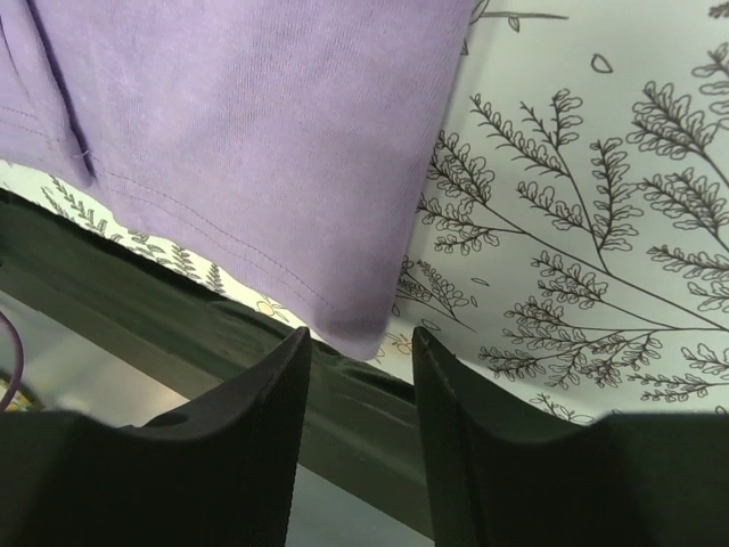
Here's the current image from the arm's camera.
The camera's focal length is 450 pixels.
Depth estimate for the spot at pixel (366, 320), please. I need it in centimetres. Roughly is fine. ~15 cm
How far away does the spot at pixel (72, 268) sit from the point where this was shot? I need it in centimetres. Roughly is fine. ~27 cm
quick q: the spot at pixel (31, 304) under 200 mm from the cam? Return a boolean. false
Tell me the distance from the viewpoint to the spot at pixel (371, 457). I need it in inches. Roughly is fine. ~9 in
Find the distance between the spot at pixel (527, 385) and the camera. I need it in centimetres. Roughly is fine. ~14 cm
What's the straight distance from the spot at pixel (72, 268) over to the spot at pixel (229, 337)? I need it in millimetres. ~124 mm
